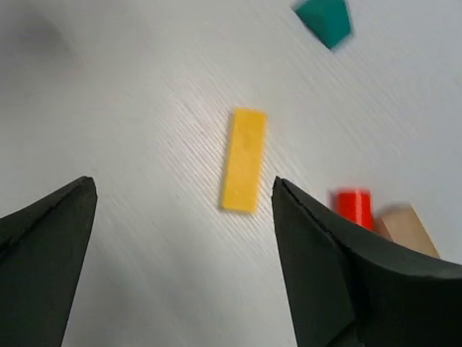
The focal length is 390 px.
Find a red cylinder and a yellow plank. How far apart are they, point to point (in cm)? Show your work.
Red cylinder: at (352, 202), depth ~ 27.3 cm
Yellow plank: at (237, 197), depth ~ 27.8 cm
Gap across the image ~ 8.1 cm
Depth gap = 27.8 - 27.3 = 0.5 cm
Distance = sqrt(gap across the image**2 + depth gap**2) = sqrt(8.1**2 + 0.5**2) = 8.1 cm
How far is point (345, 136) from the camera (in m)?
0.302
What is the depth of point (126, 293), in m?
0.274
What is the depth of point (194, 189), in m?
0.289
